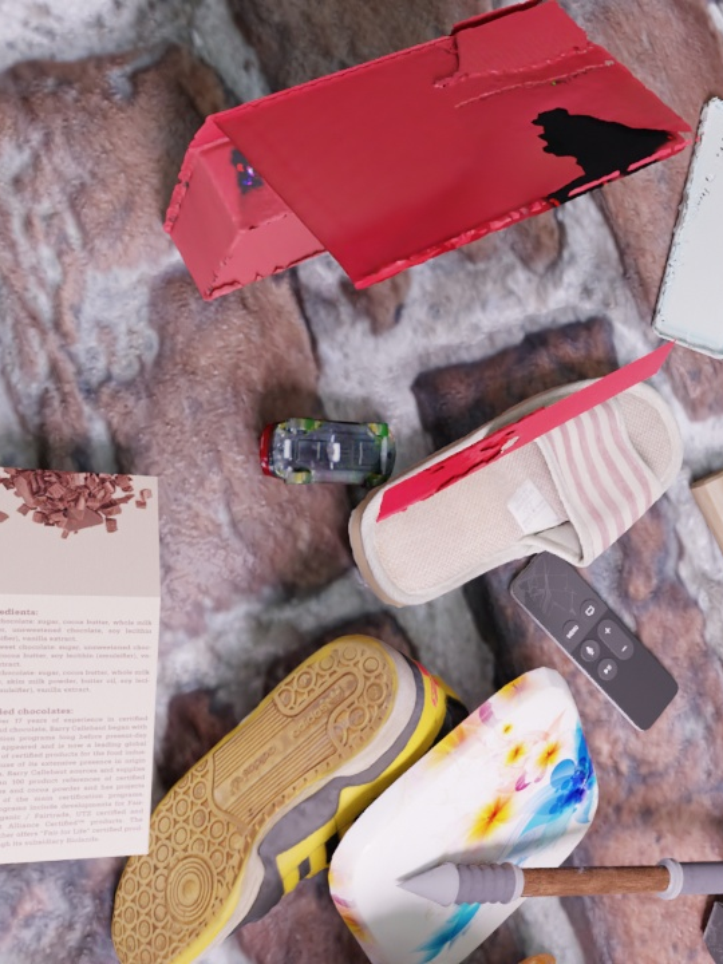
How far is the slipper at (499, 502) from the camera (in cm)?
81.3
